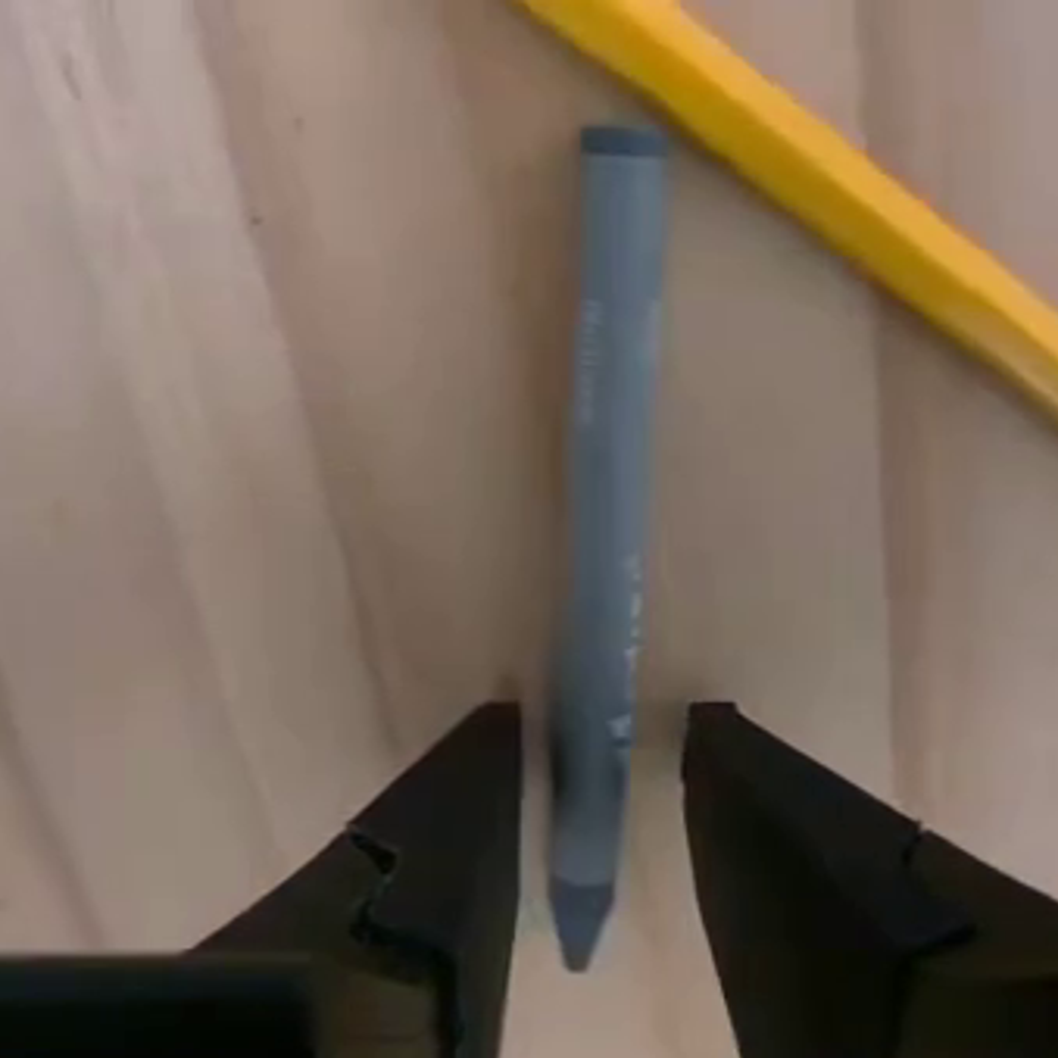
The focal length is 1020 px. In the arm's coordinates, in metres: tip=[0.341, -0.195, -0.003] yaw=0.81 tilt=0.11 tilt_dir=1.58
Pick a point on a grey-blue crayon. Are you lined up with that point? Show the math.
Grey-blue crayon: at (594, 469)
Going straight down, the gripper lands at: (614, 741)
Gap right in the image ≈ -0.004 m
Gap up in the image ≈ 0.030 m
Image right, in the arm's axes = (cos(yaw), sin(yaw)) = (cos(0.81), sin(0.81)) = (0.689, 0.724)
Image up, in the arm's axes = (-sin(yaw), cos(yaw)) = (-0.724, 0.689)
Move = gap right × image right + gap up × image up = -0.004 × (0.689, 0.724) + 0.030 × (-0.724, 0.689) = (-0.024, 0.018) m
Goal = tip + move = (0.341, -0.195) + (-0.024, 0.018) = (0.317, -0.177) m
Distance to move = √((-0.024)² + 0.018²) = 0.030 m
Lined up (within 0.02 m)? 0.030 ≥ 0.02, so no
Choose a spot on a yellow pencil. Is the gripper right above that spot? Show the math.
Yellow pencil: at (1056, 347)
Going straight down, the gripper lands at: (614, 741)
Gap right in the image ≈ 0.039 m
Gap up in the image ≈ 0.041 m
Image right, in the arm's axes = (cos(yaw), sin(yaw)) = (cos(0.81), sin(0.81)) = (0.689, 0.724)
Image up, in the arm's axes = (-sin(yaw), cos(yaw)) = (-0.724, 0.689)
Move = gap right × image right + gap up × image up = 0.039 × (0.689, 0.724) + 0.041 × (-0.724, 0.689) = (-0.003, 0.056) m
Goal = tip + move = (0.341, -0.195) + (-0.003, 0.056) = (0.338, -0.139) m
Distance to move = √((-0.003)² + 0.056²) = 0.056 m
Lined up (within 0.02 m)? 0.056 ≥ 0.02, so no
